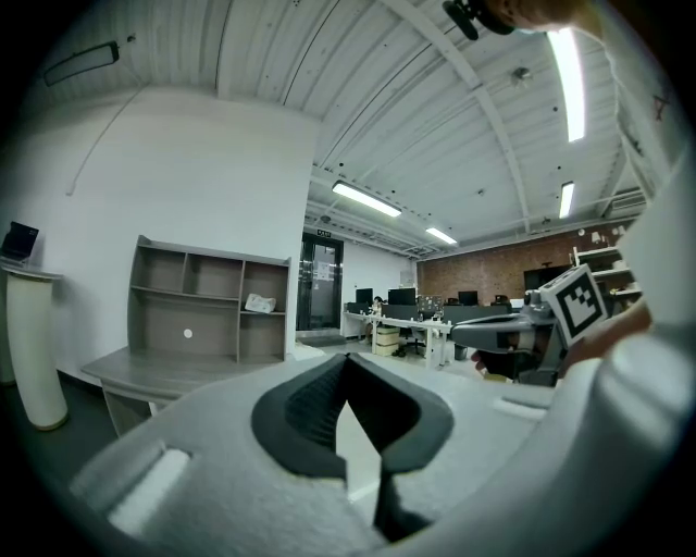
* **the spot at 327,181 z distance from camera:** 2.11 m
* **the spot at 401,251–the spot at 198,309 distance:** 5.06 m
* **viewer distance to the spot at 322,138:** 1.58 m
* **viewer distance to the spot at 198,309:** 0.72 m
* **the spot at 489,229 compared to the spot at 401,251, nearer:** the spot at 489,229
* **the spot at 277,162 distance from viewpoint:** 1.04 m
